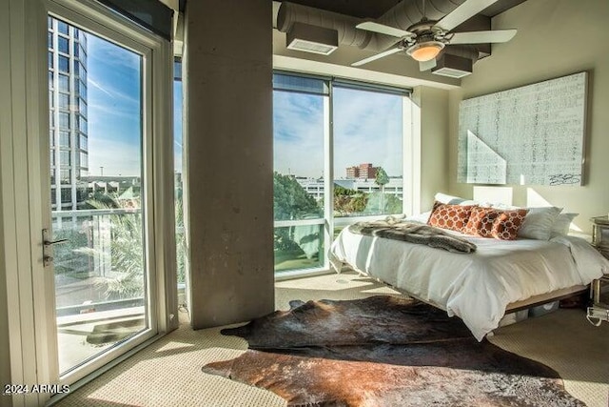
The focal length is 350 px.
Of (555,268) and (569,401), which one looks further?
(555,268)

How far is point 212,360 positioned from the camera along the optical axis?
2.48 meters

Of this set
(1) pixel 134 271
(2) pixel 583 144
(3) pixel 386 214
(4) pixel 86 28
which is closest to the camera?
(4) pixel 86 28

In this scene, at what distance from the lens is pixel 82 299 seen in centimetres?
236

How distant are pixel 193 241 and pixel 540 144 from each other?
3.88 m

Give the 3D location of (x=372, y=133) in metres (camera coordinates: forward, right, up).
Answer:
(5.00, 0.96, 0.98)

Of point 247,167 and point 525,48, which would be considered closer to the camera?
point 247,167

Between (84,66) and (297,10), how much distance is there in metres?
2.00

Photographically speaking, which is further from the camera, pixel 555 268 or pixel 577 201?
pixel 577 201

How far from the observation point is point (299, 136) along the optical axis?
4535 millimetres

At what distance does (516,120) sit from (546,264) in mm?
2112

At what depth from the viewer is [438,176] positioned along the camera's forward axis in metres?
5.21

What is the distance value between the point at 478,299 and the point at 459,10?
2018mm

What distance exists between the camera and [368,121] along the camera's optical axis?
496cm

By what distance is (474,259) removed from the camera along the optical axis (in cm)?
271

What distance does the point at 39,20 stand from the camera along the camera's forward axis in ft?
6.37

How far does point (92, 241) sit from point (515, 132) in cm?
456

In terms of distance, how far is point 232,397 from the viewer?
207cm

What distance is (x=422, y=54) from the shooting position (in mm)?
2764

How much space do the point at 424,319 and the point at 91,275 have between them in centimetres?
268

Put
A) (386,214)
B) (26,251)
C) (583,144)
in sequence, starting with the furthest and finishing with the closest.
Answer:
(386,214)
(583,144)
(26,251)

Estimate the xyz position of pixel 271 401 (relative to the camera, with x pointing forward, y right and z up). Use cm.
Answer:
(203, -19, -113)

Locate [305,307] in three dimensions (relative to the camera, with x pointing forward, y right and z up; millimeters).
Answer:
(3436, 14, -1005)
